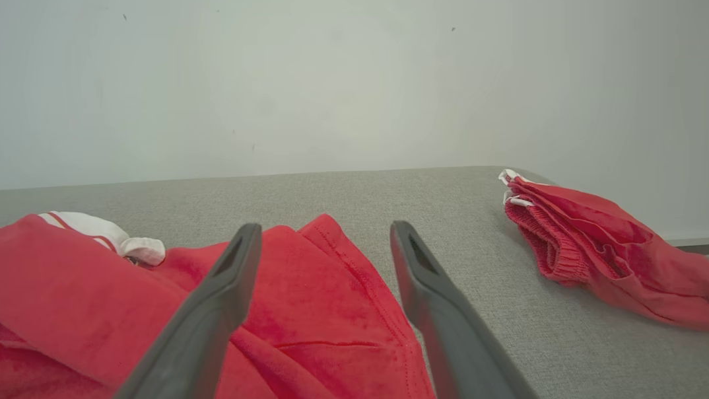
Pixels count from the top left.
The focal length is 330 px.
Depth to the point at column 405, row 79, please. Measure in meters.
The camera is separated from the point at column 405, row 79 by 0.629 meters.
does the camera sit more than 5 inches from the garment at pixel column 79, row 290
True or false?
True
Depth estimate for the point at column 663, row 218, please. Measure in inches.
The point at column 663, row 218 sits 30.8 inches from the camera.
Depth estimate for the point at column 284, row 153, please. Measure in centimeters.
The point at column 284, row 153 appears at a camera distance of 66.7 centimeters.
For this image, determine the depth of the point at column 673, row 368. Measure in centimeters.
From the lens, the point at column 673, row 368 is about 21.1 centimeters away.
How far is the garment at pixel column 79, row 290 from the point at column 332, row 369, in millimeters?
Straight-line distance, the garment at pixel column 79, row 290 to the point at column 332, row 369: 173 millimeters.
